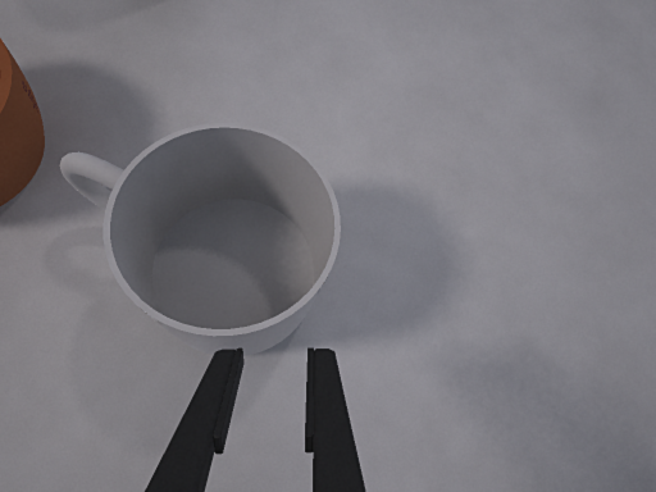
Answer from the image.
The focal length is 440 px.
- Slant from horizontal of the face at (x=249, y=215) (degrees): 0 deg
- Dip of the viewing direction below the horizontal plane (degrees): 68 deg
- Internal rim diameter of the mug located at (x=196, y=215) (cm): 8.8cm
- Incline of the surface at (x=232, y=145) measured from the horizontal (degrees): 90 deg
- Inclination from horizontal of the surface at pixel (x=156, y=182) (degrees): 90 deg
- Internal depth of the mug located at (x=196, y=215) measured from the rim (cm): 6.7cm
